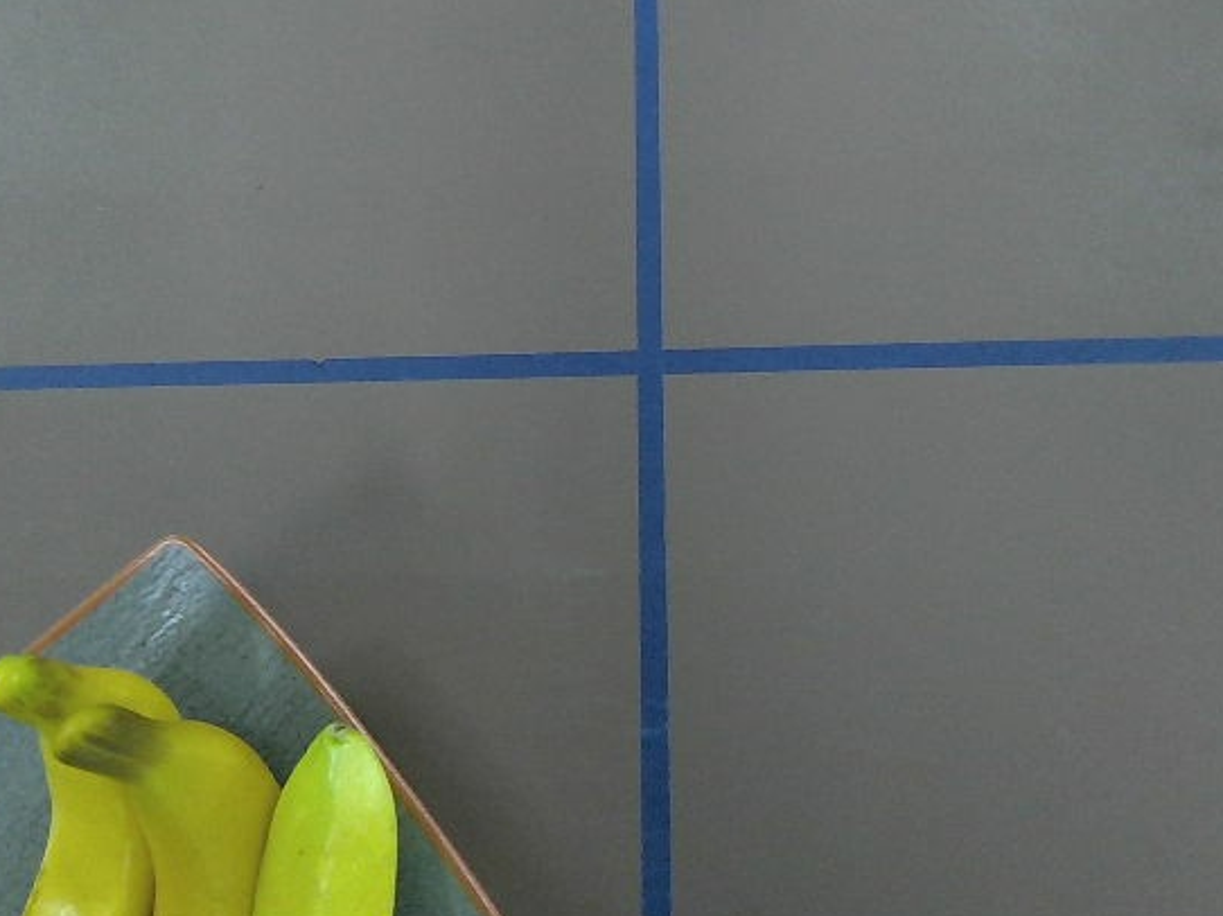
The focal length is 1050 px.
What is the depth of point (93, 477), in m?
0.422
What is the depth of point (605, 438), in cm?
40.7
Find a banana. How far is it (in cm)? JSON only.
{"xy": [330, 851], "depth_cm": 29.7}
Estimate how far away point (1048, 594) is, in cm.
37.7
